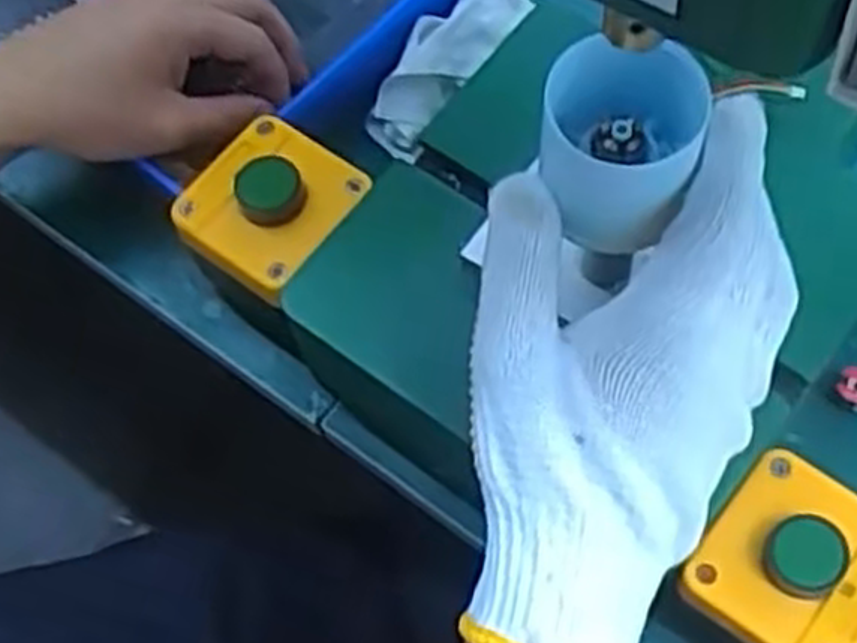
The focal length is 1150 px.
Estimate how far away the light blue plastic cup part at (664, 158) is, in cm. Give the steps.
Opposite edges: (602, 35), (602, 255)
True size ≈ 7.3 cm
Size in the image = 255 − 35 = 220 px
Depth = focal length × true size / size in the image = 1150 × 7.3 / 220 = 38.2 cm
